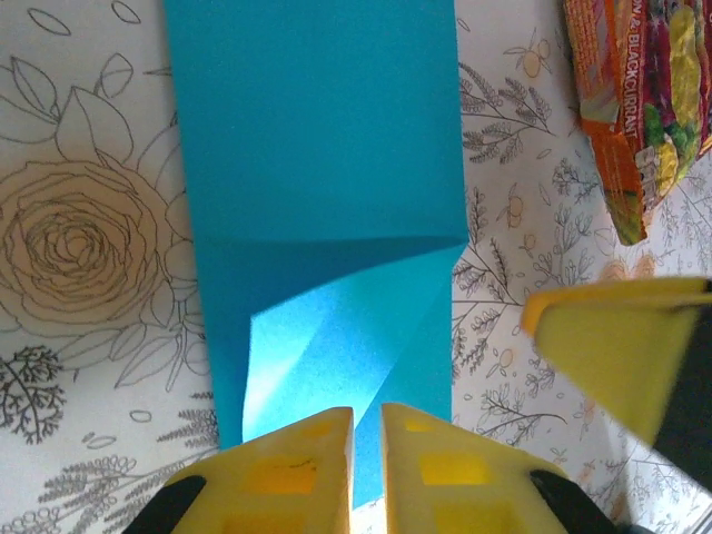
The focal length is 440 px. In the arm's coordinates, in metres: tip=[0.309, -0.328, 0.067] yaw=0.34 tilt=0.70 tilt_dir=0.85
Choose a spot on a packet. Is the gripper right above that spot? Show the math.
Packet: at (641, 50)
Spot straight below the gripper: (275, 366)
Offset right in the image ≈ 0.157 m
Offset up in the image ≈ 0.111 m
Image right, in the arm's axes = (cos(yaw), sin(yaw)) = (cos(0.34), sin(0.34)) = (0.943, 0.333)
Image up, in the arm's axes = (-sin(yaw), cos(yaw)) = (-0.333, 0.943)
Move = offset right × image right + offset up × image up = 0.157 × (0.943, 0.333) + 0.111 × (-0.333, 0.943) = (0.111, 0.157) m
Goal = tip + move = (0.309, -0.328) + (0.111, 0.157) = (0.420, -0.171) m
Distance to move = √(0.111² + 0.157²) = 0.192 m
Lined up (within 0.02 m)? 0.192 ≥ 0.02, so no
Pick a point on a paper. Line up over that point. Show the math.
Paper: at (323, 147)
Spot straight below the gripper: (275, 366)
Offset right in the image ≈ 0.018 m
Offset up in the image ≈ 0.065 m
Image right, in the arm's axes = (cos(yaw), sin(yaw)) = (cos(0.34), sin(0.34)) = (0.943, 0.333)
Image up, in the arm's axes = (-sin(yaw), cos(yaw)) = (-0.333, 0.943)
Move = offset right × image right + offset up × image up = 0.018 × (0.943, 0.333) + 0.065 × (-0.333, 0.943) = (-0.005, 0.067) m
Goal = tip + move = (0.309, -0.328) + (-0.005, 0.067) = (0.304, -0.261) m
Distance to move = √((-0.005)² + 0.067²) = 0.067 m
Lined up to begin with (within 0.02 m)? 0.067 ≥ 0.02, so no
